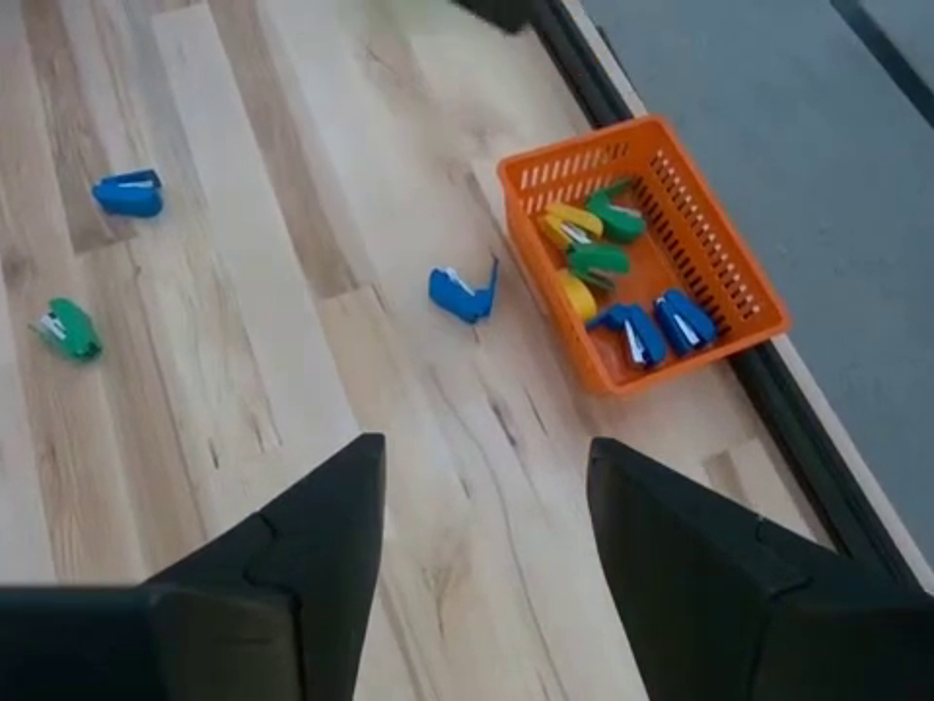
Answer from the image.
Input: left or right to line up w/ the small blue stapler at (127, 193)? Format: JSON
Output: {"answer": "left"}
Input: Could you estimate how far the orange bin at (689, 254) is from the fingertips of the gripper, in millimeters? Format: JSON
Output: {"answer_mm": 328}
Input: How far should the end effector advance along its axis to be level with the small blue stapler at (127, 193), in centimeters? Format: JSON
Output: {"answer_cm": 30.8}
